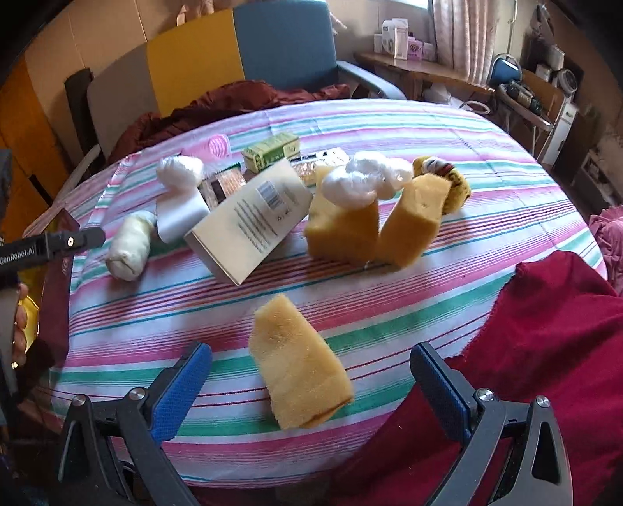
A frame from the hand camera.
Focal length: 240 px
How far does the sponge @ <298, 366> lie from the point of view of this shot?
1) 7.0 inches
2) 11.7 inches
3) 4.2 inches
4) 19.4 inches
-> 3
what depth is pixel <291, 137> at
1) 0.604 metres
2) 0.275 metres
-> 2
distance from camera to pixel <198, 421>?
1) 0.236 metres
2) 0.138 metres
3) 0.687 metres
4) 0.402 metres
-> 2
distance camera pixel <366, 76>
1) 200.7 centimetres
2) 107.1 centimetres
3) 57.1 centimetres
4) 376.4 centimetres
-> 3
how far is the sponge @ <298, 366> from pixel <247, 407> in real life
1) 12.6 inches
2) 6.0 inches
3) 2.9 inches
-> 3
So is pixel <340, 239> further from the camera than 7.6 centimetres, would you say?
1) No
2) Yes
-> 2
